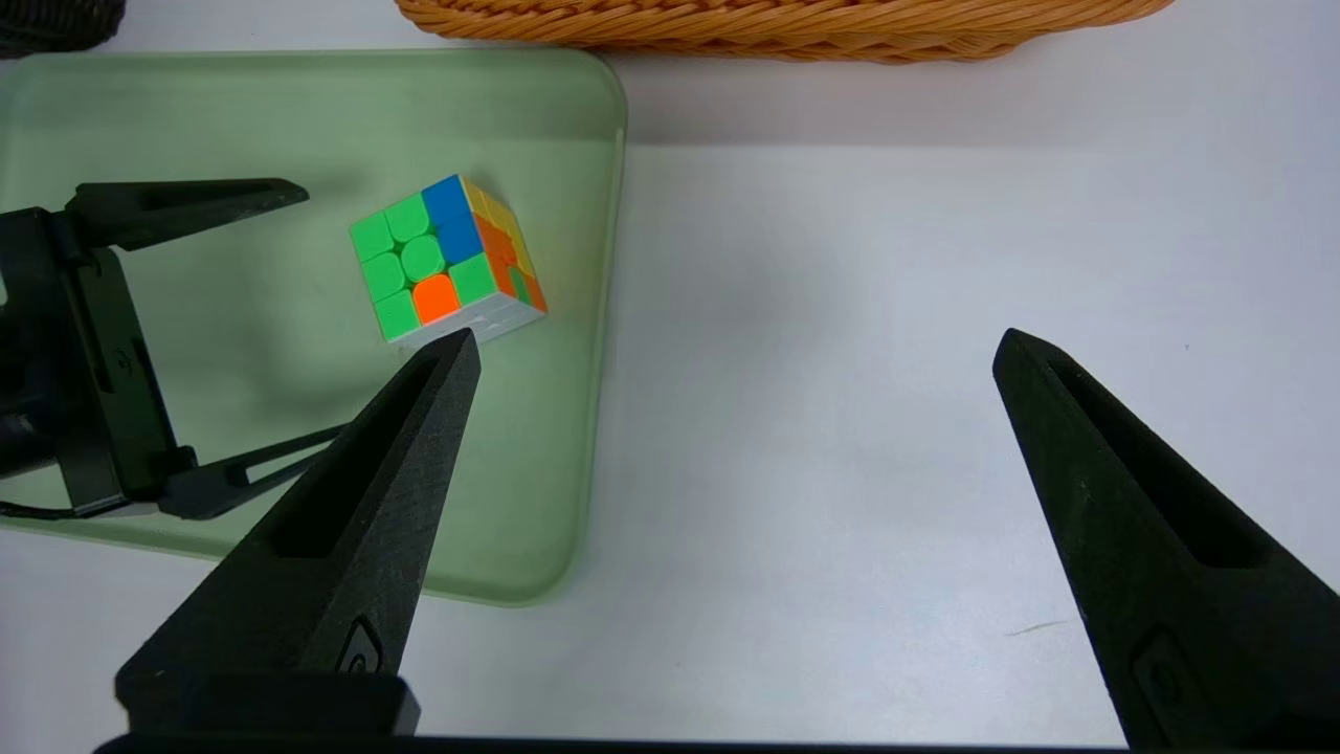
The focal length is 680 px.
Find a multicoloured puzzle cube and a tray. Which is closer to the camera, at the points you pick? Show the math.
Multicoloured puzzle cube: pixel (448, 273), depth ≈ 27.9 cm
Tray: pixel (360, 124), depth ≈ 35.9 cm
Comparison: 27.9 < 35.9
Closer: multicoloured puzzle cube
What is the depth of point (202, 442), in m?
0.359
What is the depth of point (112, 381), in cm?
23.5
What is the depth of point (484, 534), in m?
0.327
